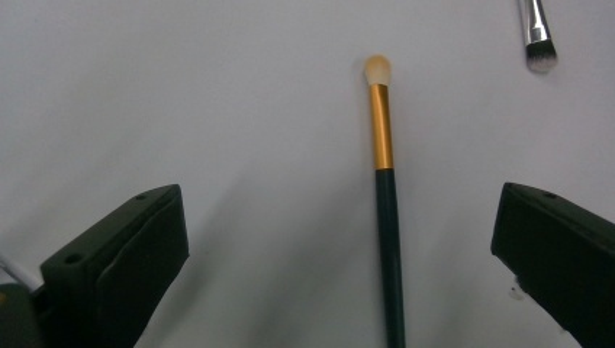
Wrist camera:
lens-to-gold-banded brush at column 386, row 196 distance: 12.5 cm.
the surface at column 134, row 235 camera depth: 6.7 cm.
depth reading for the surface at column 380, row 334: 12.1 cm.
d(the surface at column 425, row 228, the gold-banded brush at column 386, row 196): 2.3 cm.
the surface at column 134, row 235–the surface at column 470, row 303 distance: 12.6 cm.
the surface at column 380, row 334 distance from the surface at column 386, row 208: 4.9 cm.
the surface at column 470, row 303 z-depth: 12.7 cm.
